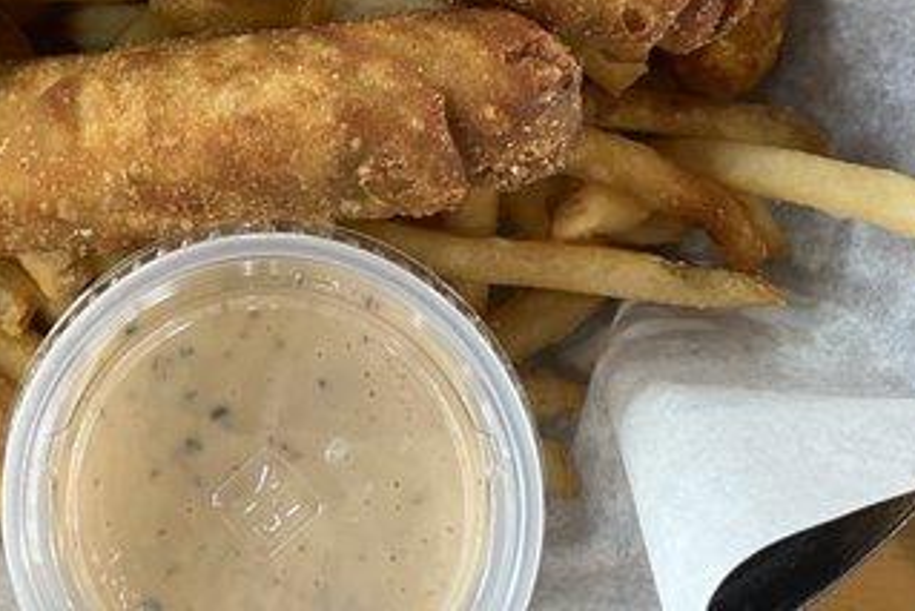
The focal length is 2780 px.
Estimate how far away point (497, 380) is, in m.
0.41
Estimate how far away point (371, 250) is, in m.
0.41
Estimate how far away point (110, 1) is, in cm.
42.3
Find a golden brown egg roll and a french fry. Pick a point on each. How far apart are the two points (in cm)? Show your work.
Golden brown egg roll: pixel (230, 130), depth ≈ 38.4 cm
French fry: pixel (572, 268), depth ≈ 40.7 cm
Difference across the image ≈ 5.4 cm
Depth difference = 40.7 - 38.4 = 2.3 cm
Total distance = sqrt(difference across the image^2 + depth difference^2) = sqrt(5.4^2 + 2.3^2) = 5.9 cm
